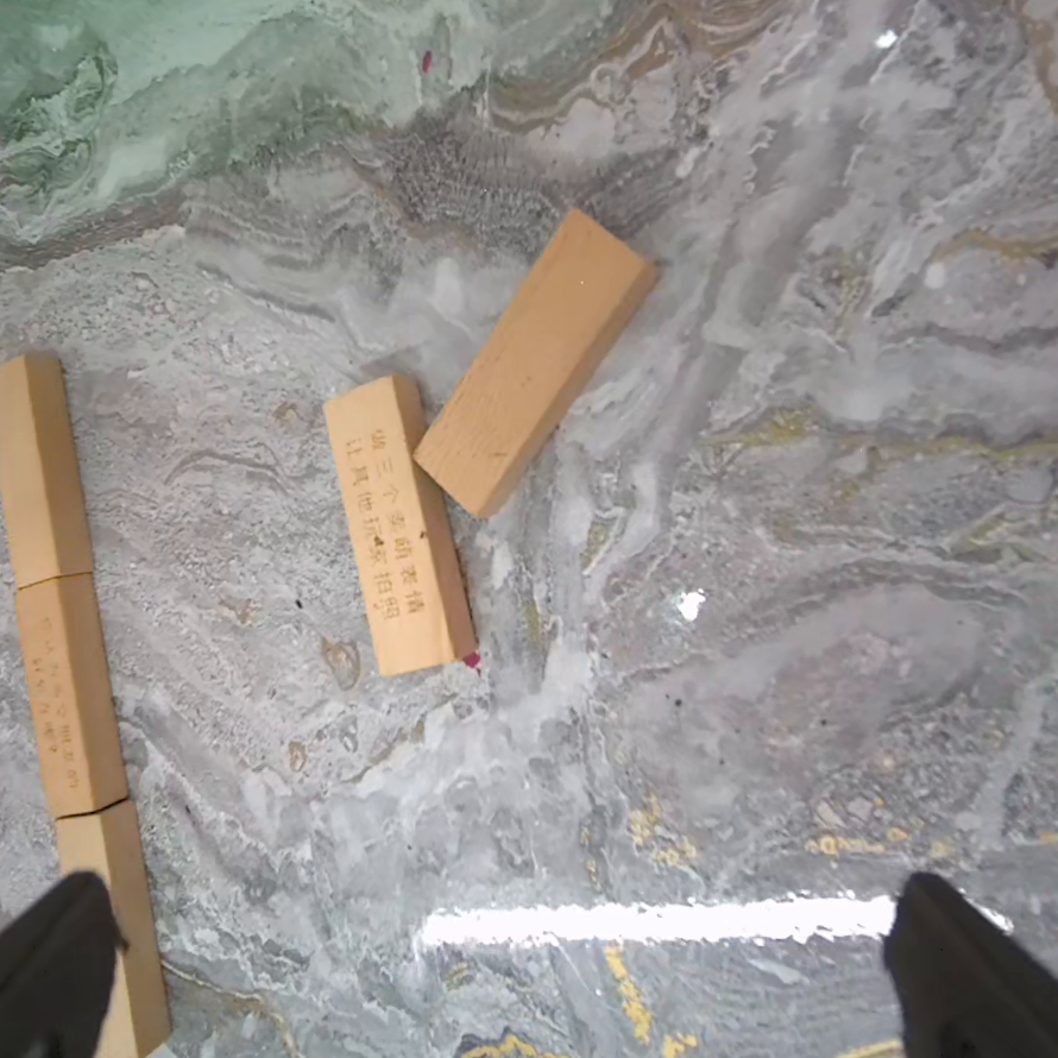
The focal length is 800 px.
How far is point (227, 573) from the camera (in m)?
0.26
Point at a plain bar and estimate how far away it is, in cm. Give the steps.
Location: (535, 364)
Edge pixels: (446, 492), (618, 239)
Size in pixels = √((618 - 446)² + (492 - 239)²) = 306 px
Actual size ≈ 7.4 cm
Distance from the camera = focal length · actual size / size in pixels = 800 · 7.4 / 306 = 19.3 cm
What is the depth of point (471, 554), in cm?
22.6
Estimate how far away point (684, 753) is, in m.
0.20
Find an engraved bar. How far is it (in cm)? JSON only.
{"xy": [398, 524], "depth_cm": 21.9}
